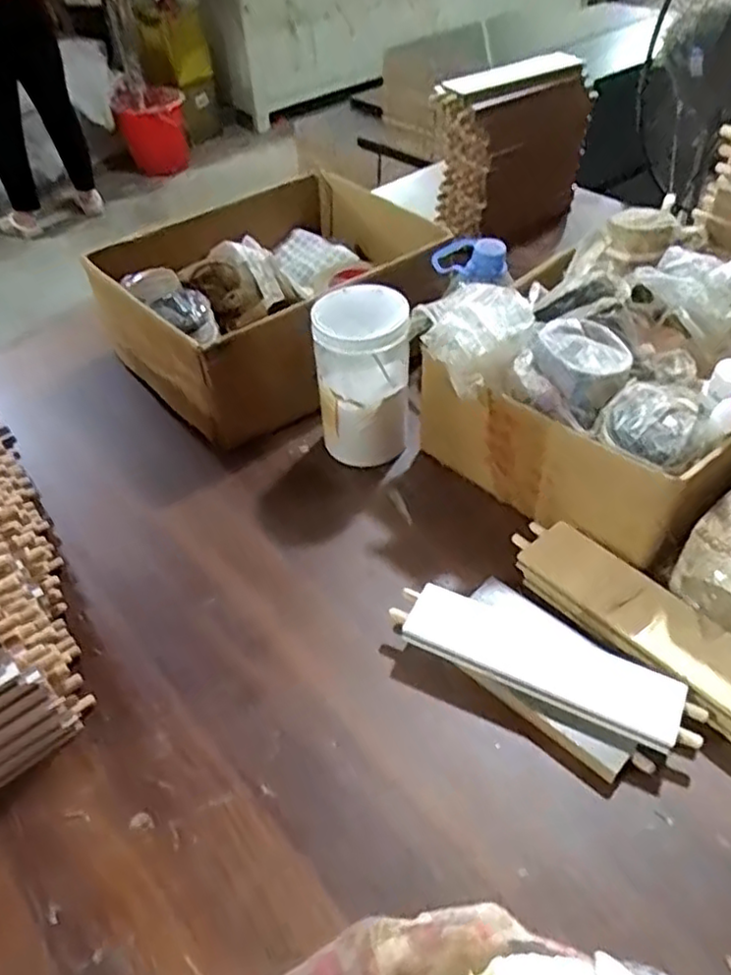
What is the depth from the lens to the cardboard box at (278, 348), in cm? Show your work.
Opposite edges: (114, 350), (446, 231)
Physical span across the view ≈ 40.5 cm
Span in pixels = √((446 - 114)² + (350 - 231)²) = 353 px
Focal length ≈ 700 px
Distance = focal length × physical span / span in pixels = 700 × 40.5 / 353 = 80.3 cm
